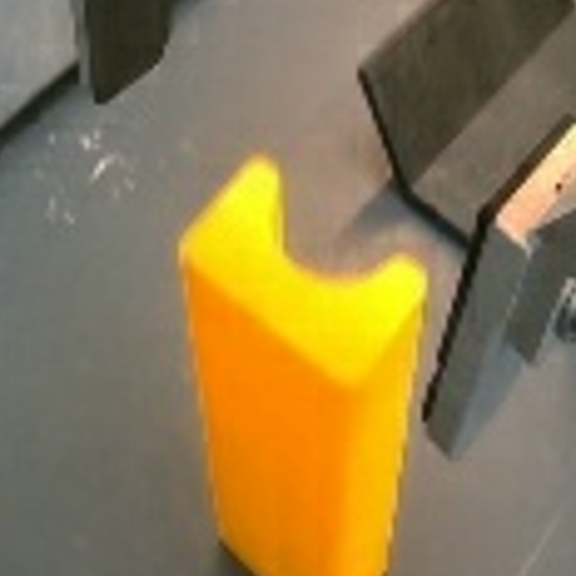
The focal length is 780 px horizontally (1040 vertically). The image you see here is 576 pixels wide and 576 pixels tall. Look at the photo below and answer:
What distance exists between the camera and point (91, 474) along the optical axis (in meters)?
0.26

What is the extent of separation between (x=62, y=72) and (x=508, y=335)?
28.2 cm

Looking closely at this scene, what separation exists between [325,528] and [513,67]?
8.41 inches

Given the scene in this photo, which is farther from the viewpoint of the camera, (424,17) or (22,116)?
(22,116)

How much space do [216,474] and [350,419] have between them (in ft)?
0.24

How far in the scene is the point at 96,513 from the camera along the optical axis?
0.823 feet

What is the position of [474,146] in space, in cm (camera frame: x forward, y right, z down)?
(32.5, 7.5, -4.2)

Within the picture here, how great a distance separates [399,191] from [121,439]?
0.14 meters

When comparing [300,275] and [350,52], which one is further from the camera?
[350,52]

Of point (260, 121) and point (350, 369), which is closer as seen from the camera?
point (350, 369)

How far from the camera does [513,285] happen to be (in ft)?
0.35

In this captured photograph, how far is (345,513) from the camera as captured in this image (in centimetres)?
18.2

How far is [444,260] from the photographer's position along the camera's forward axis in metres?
0.30

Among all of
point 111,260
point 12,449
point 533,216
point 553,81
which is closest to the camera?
point 533,216

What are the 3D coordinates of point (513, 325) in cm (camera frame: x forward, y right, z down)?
(11.4, 3.2, 0.4)

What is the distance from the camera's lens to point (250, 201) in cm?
17.9

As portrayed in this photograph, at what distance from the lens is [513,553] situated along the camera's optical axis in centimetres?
24.3

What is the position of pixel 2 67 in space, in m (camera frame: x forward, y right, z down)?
(0.337, -0.125, -0.073)

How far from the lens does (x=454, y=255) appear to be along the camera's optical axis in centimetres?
30.6

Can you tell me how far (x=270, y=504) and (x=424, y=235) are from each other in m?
0.13

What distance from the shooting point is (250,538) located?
0.23 meters

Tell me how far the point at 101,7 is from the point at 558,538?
0.19 metres

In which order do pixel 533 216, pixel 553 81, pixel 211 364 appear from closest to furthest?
pixel 533 216
pixel 211 364
pixel 553 81
